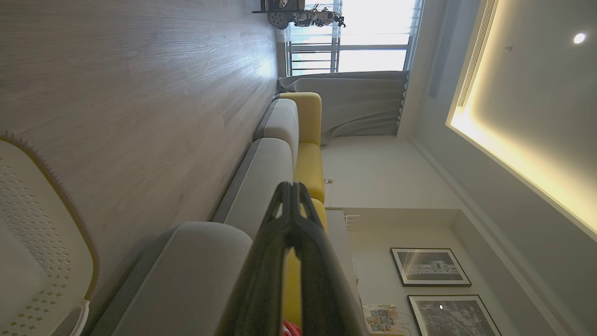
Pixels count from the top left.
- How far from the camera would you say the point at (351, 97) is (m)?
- 3.714 m
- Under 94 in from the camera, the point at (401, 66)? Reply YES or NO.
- NO
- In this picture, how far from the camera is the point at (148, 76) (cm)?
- 69.1 cm
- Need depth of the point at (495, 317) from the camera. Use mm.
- 1679 mm
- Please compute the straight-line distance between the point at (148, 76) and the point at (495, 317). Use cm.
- 268.8 cm
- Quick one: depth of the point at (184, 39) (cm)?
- 90.1 cm
